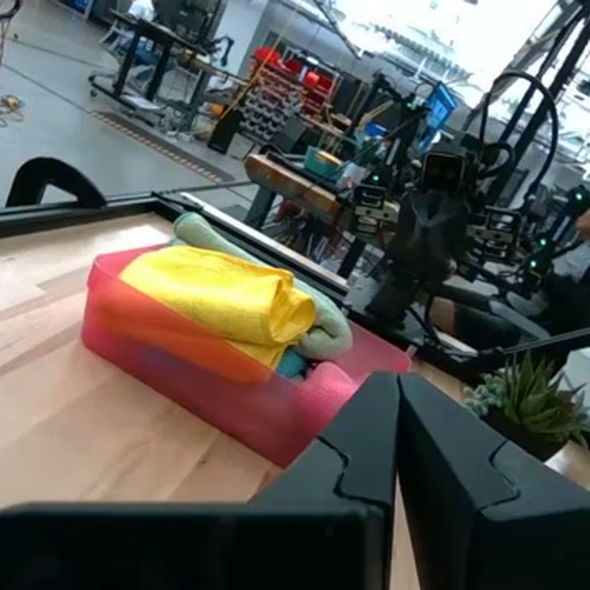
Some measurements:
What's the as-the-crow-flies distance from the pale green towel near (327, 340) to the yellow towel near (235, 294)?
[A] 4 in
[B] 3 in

A

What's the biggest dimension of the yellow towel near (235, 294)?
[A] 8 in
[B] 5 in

B

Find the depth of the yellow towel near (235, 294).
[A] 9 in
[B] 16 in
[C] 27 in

B

